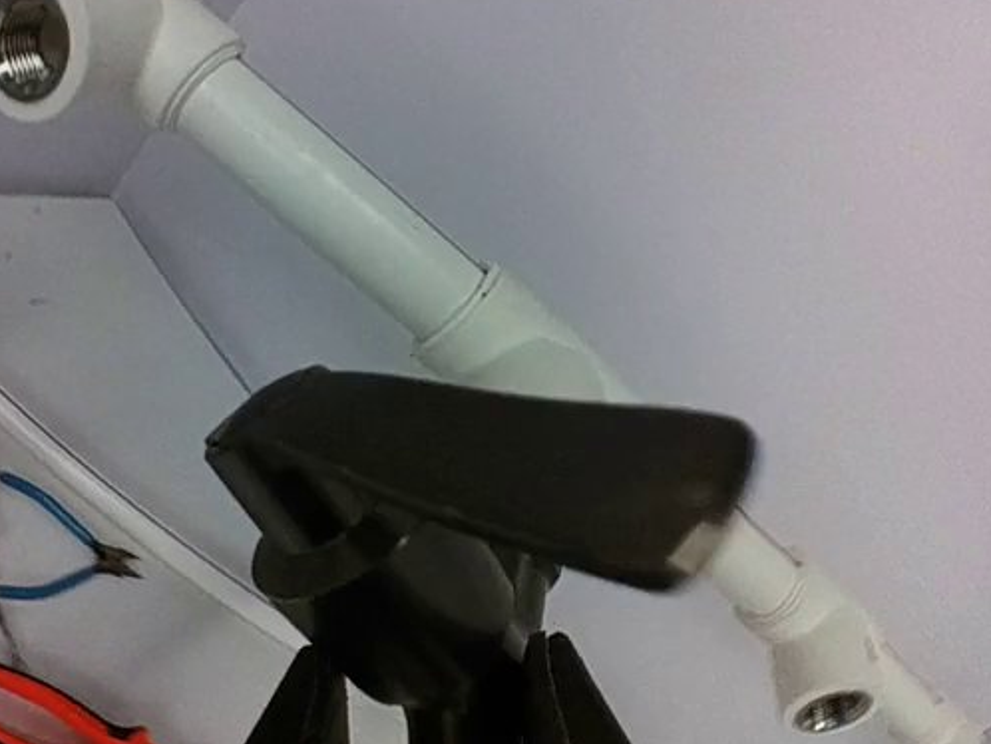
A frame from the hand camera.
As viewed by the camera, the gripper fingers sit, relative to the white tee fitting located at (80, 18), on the right.
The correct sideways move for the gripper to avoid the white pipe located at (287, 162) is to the right.
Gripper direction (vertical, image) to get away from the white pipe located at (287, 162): down.
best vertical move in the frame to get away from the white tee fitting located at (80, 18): down
